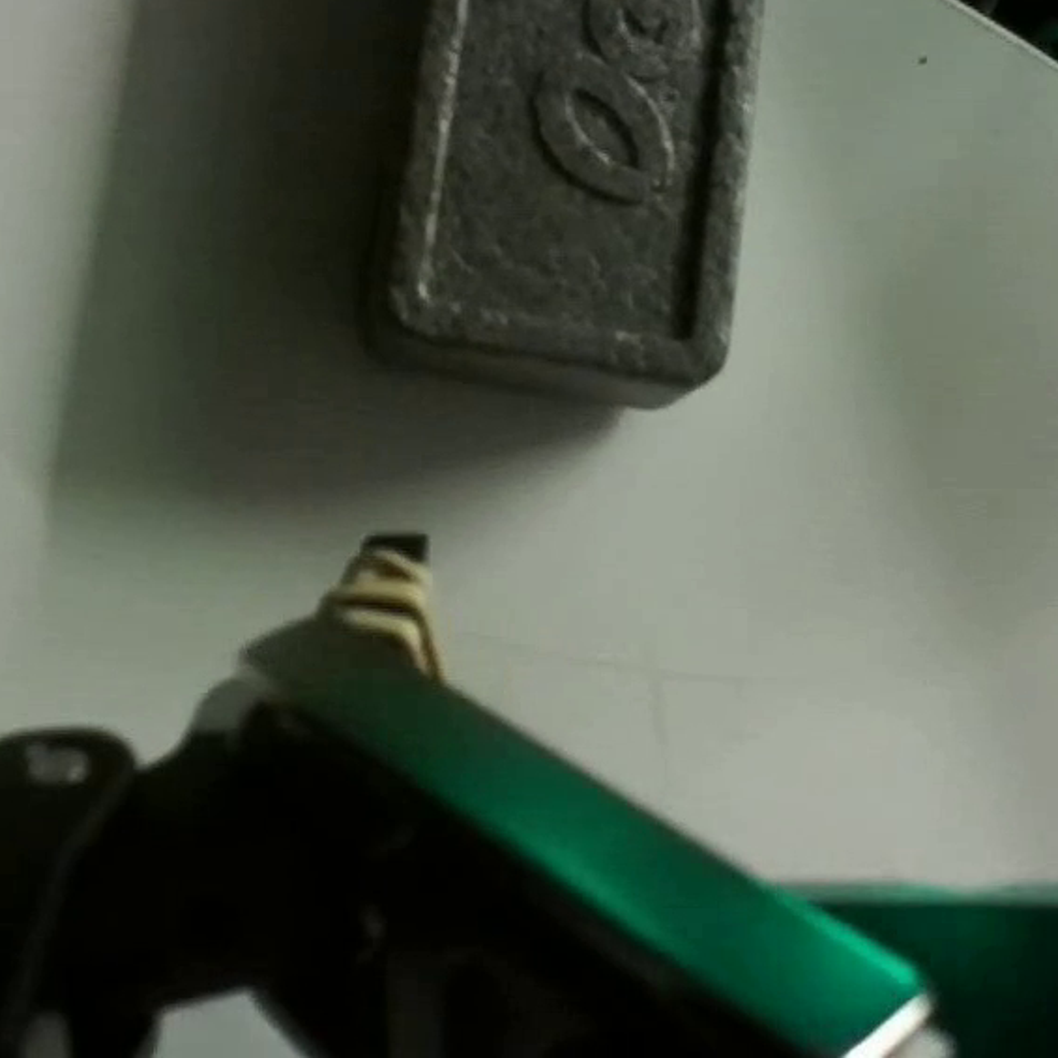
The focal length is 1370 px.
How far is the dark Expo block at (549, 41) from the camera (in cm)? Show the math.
True size ~ 4.9 cm
Opposite edges: (421, 28), (754, 64)
Size in pixels = sqrt((754 - 421)**2 + (64 - 28)**2) = 335 px
Distance = focal length * true size / size in pixels = 1370 * 4.9 / 335 = 20.0 cm
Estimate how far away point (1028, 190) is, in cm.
24.0
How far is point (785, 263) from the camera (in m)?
0.229
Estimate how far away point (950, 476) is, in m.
0.230
